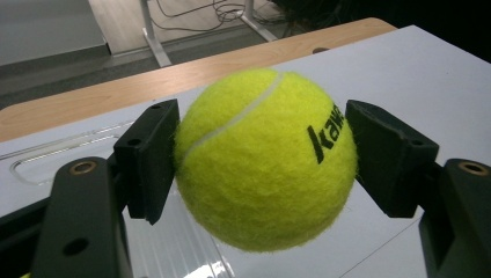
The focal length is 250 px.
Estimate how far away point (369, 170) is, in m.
0.095
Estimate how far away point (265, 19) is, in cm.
209.5
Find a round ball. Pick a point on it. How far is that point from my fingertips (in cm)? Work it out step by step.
Where the fingertips would meet: at (256, 128), depth ≈ 10.8 cm
Round ball: at (263, 159), depth ≈ 7.7 cm
Ahead = object depth − fingertip depth = 7.7 − 10.8 = -3.1 cm
Right of the fingertips ≈ 0.1 cm
Down from the fingertips ≈ 1.1 cm
Total distance = √(ahead² + right² + down²) = √((-3.1)² + 0.1² + 1.1²) = 3.3 cm
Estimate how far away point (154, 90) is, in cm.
40.4
